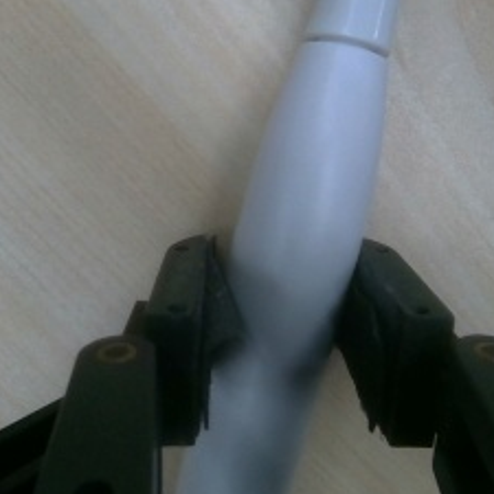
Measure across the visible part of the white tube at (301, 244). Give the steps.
Actual span ≈ 2.1 cm
Edge pixels: (238, 228), (354, 259)
Apparent span = √((354 - 238)² + (259 - 228)²) = 120 px
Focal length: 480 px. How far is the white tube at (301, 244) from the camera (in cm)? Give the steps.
Distance from the camera = focal length · actual span / apparent span = 480 · 2.1 / 120 = 8.4 cm
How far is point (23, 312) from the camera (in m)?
0.115
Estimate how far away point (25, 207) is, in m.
0.109
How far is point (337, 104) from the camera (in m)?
0.077
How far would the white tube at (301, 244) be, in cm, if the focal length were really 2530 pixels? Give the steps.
Distance from the camera = focal length · actual span / apparent span = 2530 · 2.1 / 120 = 44.3 cm
